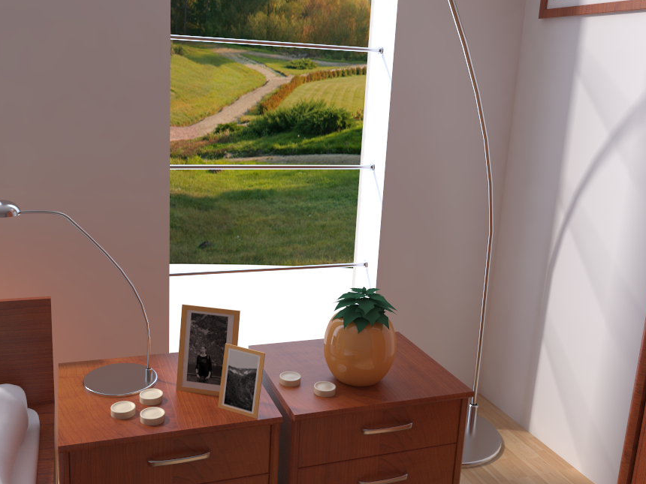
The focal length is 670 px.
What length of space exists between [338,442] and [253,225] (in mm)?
2645

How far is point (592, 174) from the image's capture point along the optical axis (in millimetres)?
1938

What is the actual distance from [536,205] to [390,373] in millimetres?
868

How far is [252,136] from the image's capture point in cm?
389

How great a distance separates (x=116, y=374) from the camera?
151 centimetres

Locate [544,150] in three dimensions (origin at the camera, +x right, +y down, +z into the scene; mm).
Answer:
(700, -290, 2117)

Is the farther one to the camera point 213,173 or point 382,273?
point 213,173

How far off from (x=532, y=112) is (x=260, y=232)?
2189 mm

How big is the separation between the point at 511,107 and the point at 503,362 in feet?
2.90

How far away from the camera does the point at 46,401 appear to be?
1670mm

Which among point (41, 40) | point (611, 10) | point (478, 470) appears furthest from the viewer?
point (478, 470)

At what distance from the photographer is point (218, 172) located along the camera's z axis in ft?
12.8

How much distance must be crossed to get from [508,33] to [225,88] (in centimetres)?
201

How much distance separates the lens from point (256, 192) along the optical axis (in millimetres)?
3981

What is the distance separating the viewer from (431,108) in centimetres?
214

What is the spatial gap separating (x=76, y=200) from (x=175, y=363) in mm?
559

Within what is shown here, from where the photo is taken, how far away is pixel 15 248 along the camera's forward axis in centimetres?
179

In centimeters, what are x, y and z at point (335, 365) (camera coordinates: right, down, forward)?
(3, 28, 152)

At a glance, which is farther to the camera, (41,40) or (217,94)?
(217,94)

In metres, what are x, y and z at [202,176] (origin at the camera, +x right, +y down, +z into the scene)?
(-0.71, -0.39, 3.91)

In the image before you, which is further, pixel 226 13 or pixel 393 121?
pixel 226 13

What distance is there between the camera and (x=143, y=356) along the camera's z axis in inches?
64.3

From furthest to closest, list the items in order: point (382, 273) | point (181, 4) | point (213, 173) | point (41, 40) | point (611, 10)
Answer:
point (213, 173)
point (181, 4)
point (382, 273)
point (611, 10)
point (41, 40)
